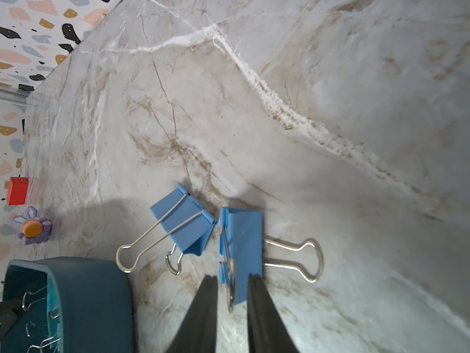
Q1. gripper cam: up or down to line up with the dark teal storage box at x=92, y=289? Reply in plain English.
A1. For pointing at the dark teal storage box, the required shift in the wrist image is down.

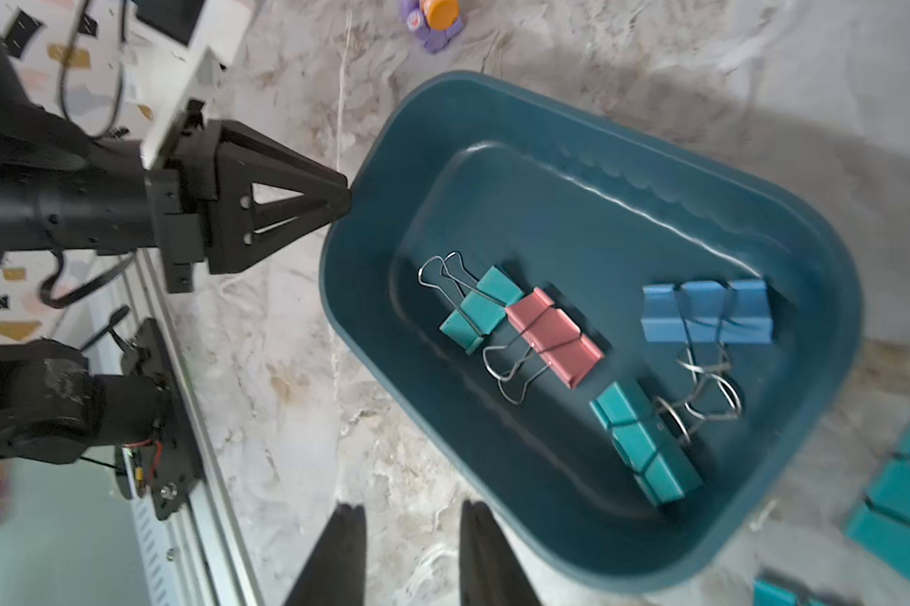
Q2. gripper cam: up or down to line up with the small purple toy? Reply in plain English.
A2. For pointing at the small purple toy, the required shift in the wrist image is up.

